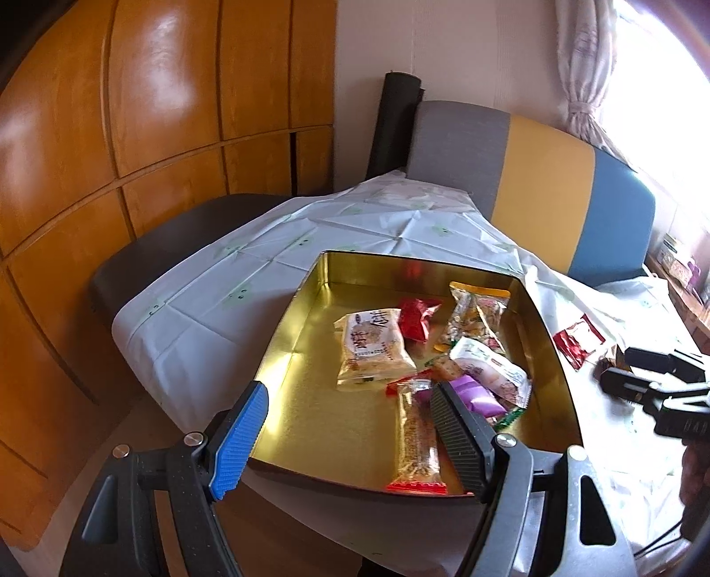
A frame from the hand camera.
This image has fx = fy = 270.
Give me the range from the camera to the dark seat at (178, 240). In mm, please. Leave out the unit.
521
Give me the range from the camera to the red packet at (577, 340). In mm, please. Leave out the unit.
284
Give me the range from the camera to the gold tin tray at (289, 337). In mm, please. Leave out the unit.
276
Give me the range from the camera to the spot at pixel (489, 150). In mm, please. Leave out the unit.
800
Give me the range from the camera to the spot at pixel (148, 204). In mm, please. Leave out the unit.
575
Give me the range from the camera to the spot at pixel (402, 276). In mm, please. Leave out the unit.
362
